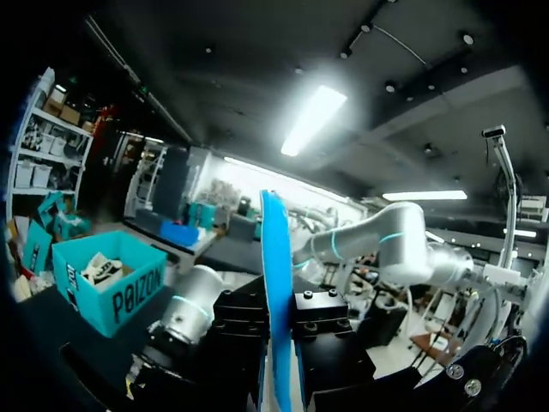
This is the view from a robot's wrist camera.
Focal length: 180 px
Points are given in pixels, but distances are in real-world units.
Give me the direct distance from point (270,166) to point (199,245). Reply in plain English.
Around 382 centimetres, point to point.
Estimate the real-world distance between point (228,207) and point (333,194). Reply in plain English.
I'd say 306 centimetres.
Depth to point (199,245), please. Reply in plain English.
Its depth is about 148 centimetres.
Point (129,155) vs point (153,81): is the first one farther from the camera? Answer yes or no.
yes
Are the camera and point (333,194) more than 300 centimetres apart? Answer yes or no.
yes
Compute the depth of point (270,166) in camera coordinates. Reply in plain English.
Maybe 496 centimetres.
